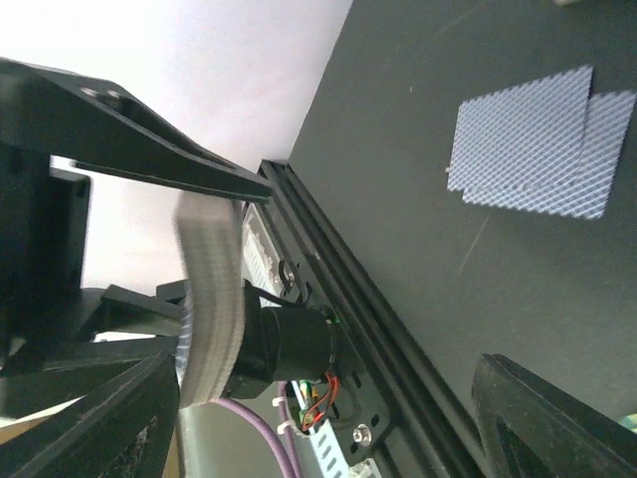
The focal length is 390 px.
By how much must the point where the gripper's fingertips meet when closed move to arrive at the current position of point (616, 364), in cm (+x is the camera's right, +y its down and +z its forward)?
(13.3, 2.3, 7.7)

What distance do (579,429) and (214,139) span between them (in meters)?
0.54

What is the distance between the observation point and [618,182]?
18.2 cm

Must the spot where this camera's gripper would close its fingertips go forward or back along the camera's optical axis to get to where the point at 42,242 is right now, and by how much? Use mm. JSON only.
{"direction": "forward", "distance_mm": 28}

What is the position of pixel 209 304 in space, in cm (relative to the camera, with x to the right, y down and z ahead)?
(-3.1, 1.9, 11.5)

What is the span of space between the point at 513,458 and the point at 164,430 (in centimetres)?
7.5

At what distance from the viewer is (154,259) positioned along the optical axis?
2.063 feet

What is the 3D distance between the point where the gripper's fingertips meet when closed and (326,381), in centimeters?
25.7

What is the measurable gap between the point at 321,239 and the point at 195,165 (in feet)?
0.95

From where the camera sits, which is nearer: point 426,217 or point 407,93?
point 426,217

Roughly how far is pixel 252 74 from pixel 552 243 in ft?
1.39

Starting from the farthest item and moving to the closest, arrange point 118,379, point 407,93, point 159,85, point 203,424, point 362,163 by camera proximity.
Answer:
point 203,424 → point 159,85 → point 362,163 → point 407,93 → point 118,379

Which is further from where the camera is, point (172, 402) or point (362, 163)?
point (362, 163)

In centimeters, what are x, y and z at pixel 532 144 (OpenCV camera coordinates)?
(12.5, -5.4, 22.1)

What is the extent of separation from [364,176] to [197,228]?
0.26 metres

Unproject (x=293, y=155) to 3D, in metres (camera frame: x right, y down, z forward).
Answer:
(-0.027, -0.107, 0.496)

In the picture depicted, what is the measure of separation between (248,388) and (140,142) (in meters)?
0.22

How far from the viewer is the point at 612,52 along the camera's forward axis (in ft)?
0.63

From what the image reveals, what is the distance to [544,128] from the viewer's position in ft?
0.71

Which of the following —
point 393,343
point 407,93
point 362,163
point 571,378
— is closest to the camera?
point 571,378

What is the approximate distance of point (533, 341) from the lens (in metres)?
0.20

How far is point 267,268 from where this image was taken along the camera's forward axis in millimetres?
498

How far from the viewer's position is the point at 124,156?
11.3 centimetres

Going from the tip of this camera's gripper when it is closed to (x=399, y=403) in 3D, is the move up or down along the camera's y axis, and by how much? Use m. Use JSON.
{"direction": "down", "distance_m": 0.085}

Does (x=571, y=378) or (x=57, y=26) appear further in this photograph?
(x=57, y=26)

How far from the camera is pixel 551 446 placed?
64mm

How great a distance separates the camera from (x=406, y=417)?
0.27 meters
